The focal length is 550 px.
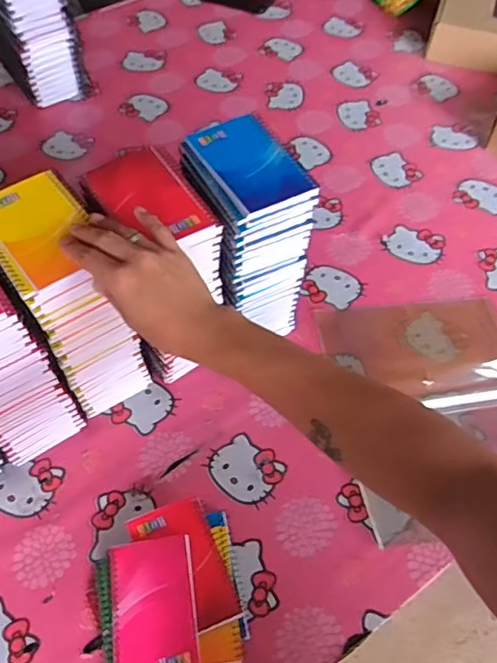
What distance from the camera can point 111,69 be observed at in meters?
1.106

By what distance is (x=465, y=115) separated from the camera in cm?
105.8

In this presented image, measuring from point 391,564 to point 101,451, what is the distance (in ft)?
1.158

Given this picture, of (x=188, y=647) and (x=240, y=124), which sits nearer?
(x=188, y=647)

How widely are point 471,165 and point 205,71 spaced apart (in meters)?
0.532

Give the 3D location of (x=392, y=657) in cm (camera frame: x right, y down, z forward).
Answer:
(35.3, 81.1, 132.2)

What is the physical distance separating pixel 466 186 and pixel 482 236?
0.358 feet

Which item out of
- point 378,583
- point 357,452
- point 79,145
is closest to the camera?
point 357,452

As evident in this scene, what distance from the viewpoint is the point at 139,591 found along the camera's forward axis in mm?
527

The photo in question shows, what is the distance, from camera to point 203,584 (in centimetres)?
53.5

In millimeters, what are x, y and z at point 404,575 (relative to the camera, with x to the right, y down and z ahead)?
(168, 266, 585)

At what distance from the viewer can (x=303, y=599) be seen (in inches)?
22.15

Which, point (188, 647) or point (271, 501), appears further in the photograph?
point (271, 501)

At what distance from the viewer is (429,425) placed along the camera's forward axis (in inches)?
15.26

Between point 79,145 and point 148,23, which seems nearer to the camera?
point 79,145

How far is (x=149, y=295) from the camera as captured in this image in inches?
17.14

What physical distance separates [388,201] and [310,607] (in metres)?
0.629

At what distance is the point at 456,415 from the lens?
2.260 feet

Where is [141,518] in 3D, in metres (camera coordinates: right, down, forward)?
(-0.115, 0.204, 0.573)

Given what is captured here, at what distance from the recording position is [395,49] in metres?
1.176

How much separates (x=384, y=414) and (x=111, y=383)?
1.197ft

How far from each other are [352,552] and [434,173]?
649 mm

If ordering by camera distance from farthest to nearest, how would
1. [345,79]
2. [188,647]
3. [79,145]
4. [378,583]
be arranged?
[345,79]
[79,145]
[378,583]
[188,647]
